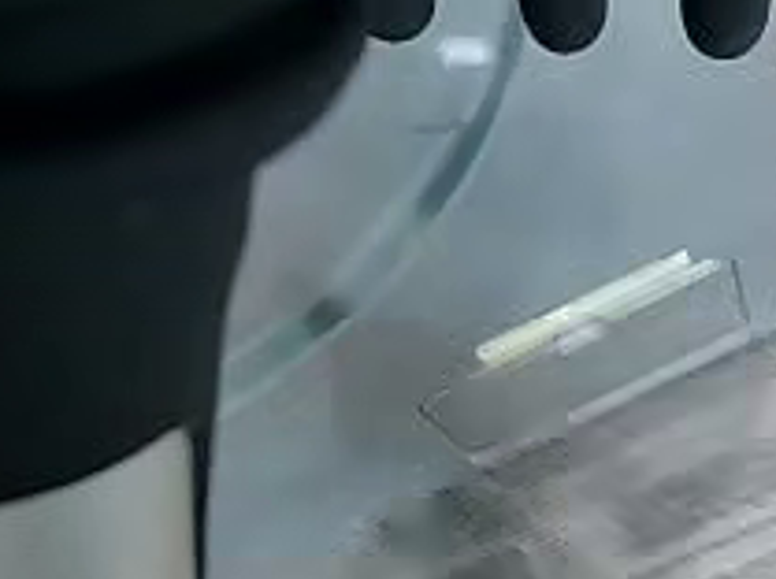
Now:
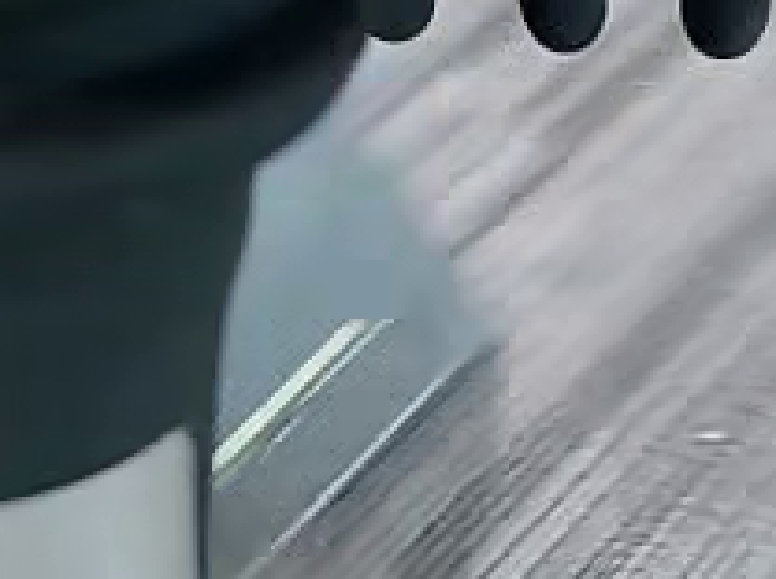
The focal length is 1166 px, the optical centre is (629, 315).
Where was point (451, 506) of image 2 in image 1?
[694, 471]
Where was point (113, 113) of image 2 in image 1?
on the gripper
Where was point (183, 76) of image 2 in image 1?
on the gripper
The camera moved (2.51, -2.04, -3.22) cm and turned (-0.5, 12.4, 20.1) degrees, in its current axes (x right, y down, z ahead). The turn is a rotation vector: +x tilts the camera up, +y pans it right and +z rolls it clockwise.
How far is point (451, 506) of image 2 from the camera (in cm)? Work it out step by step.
Same point in image 1: (694, 471)
Lens distortion: small
Corrected for the turn = (694, 471) rotated by (0.5, -12.4, -20.1) degrees = (494, 474)
Parallax in x = 494 − 451 = 43 px
Pixels from centre = 494 − 629 = -135 px
Depth = (focal length × move right − pixels from centre × move ahead) ÷ parallax = (1166 × 2.51 − (-135) × (-3.22)) ÷ 43 = (2926.66 − 434.7) ÷ 43 = 2491.96 ÷ 43 = 58.0 cm
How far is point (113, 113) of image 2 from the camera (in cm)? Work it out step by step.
Same point in image 1: it moves with the camera, so can't triangulate
Estimated depth ≈ 6.2 cm
